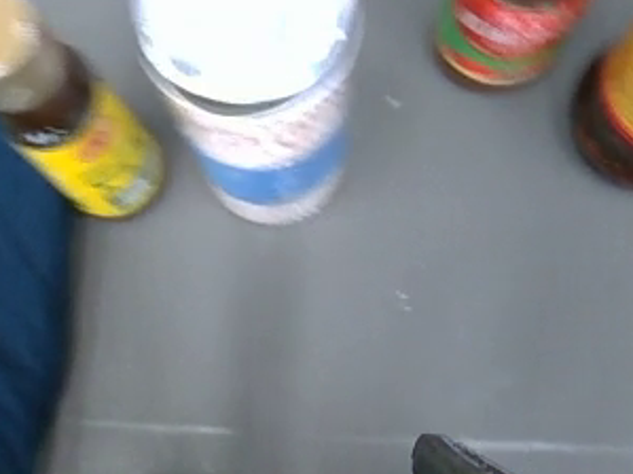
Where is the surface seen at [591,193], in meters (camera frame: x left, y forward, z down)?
(-0.111, 0.366, -0.016)

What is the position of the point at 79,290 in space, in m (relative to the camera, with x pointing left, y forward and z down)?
(0.106, 0.362, 0.024)

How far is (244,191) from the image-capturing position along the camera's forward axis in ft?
1.02

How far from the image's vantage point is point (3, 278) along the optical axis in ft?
1.10

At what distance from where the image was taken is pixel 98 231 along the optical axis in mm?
367

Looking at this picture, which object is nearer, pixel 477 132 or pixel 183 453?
pixel 183 453

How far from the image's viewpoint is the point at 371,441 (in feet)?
1.14

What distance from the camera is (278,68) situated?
0.736 ft

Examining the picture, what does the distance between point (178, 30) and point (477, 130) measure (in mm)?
180

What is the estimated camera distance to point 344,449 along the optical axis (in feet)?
1.14

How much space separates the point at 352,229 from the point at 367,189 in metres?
0.02

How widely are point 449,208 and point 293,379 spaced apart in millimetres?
98

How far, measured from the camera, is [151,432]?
349 mm

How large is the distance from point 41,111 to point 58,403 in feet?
0.50

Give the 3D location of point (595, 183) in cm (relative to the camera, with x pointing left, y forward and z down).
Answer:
(-11.3, 36.7, -2.1)

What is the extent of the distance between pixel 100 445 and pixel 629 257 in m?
0.23

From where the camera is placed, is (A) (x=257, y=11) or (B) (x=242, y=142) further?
(B) (x=242, y=142)

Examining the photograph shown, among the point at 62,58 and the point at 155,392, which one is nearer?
the point at 62,58

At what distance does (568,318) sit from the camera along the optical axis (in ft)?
1.17

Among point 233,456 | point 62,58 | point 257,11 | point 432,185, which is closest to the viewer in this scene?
point 257,11

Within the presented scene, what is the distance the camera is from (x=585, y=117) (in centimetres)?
34.7

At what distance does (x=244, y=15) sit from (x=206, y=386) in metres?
0.18

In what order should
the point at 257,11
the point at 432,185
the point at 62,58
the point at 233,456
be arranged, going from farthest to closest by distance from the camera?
the point at 432,185 → the point at 233,456 → the point at 62,58 → the point at 257,11
